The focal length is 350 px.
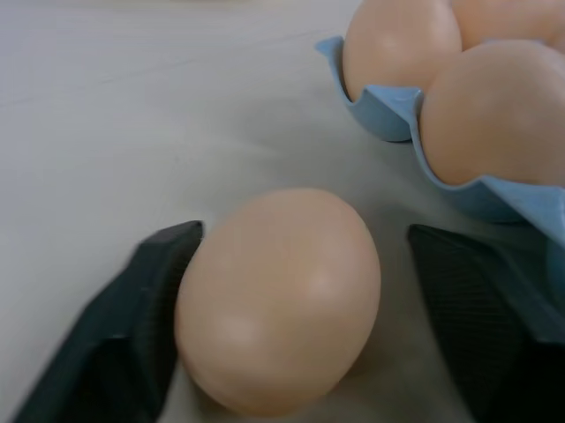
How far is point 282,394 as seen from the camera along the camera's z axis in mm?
62

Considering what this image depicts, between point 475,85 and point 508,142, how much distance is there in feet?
0.054

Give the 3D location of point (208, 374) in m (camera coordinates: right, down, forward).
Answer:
(-0.013, 0.030, 0.063)

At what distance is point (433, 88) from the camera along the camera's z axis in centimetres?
9.3

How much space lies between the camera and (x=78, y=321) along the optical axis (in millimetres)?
60

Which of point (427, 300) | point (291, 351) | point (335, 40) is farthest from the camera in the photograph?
point (335, 40)

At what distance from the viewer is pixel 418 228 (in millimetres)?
93

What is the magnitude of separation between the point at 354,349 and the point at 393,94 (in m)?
0.073

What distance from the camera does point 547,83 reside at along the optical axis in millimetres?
78

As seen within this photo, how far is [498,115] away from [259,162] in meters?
0.078

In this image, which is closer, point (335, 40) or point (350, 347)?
point (350, 347)

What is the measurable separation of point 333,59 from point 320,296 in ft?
0.329

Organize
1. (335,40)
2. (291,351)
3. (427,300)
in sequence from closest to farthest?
(291,351), (427,300), (335,40)

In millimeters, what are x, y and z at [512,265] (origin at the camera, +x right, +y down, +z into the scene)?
(44, 10, 65)

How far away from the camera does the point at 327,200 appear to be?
0.266 feet

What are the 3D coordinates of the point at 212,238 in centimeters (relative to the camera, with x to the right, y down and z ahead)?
(-1.5, 0.6, 7.6)

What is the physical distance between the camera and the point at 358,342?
0.229 feet

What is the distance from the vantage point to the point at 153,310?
0.204ft

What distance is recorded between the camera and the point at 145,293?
0.062 m

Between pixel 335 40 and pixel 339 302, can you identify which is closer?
pixel 339 302

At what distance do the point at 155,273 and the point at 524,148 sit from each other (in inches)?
3.35

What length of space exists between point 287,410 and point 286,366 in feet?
0.036
